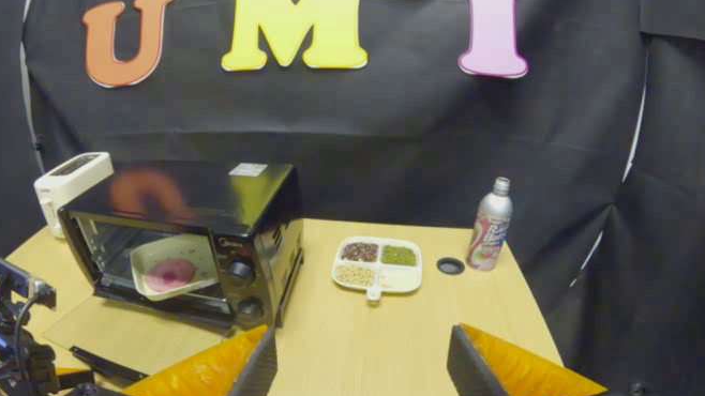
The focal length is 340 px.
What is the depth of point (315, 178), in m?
0.802
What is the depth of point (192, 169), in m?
0.549
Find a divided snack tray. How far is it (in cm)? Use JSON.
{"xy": [389, 277], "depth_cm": 57.3}
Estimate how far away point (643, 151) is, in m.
0.634
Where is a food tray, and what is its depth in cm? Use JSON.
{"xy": [189, 245], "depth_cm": 52.1}
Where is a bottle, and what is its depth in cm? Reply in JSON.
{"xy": [494, 211], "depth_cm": 56.7}
